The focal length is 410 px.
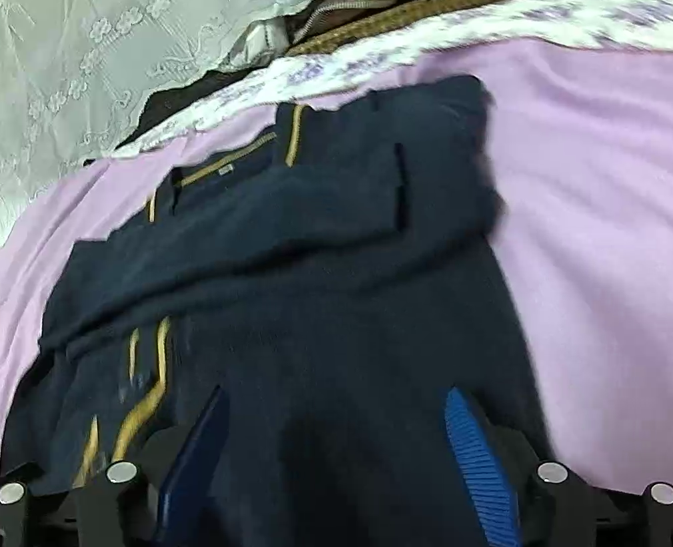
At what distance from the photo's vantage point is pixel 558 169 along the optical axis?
0.17 meters

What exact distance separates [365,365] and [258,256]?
3.31 inches

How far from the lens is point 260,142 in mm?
317

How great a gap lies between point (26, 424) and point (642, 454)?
1.088ft

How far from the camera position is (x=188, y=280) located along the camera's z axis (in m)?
0.21

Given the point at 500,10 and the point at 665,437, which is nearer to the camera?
the point at 665,437

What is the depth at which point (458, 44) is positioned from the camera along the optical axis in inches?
9.78

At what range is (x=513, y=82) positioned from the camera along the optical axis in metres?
0.22

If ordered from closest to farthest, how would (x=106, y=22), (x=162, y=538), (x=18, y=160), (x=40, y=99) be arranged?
(x=162, y=538) → (x=106, y=22) → (x=40, y=99) → (x=18, y=160)

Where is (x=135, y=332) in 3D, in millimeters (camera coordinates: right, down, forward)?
(-113, 33, 211)

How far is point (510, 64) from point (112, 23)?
61.1cm

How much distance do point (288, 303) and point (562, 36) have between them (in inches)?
9.97

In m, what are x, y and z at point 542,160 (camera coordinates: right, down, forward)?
(0.101, -0.056, 0.181)

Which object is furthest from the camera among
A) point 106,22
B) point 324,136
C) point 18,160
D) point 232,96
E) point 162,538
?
point 18,160

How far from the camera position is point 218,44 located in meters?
0.52

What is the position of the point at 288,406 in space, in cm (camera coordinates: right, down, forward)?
(-1.8, 4.9, 14.7)

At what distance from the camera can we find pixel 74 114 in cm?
62.5

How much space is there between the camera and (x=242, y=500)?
127 mm

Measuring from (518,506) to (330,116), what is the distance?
269 millimetres

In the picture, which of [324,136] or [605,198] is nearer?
[605,198]

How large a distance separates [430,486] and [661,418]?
7.6 centimetres

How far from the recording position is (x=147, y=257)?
26.1 centimetres

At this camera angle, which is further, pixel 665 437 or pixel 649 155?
pixel 649 155
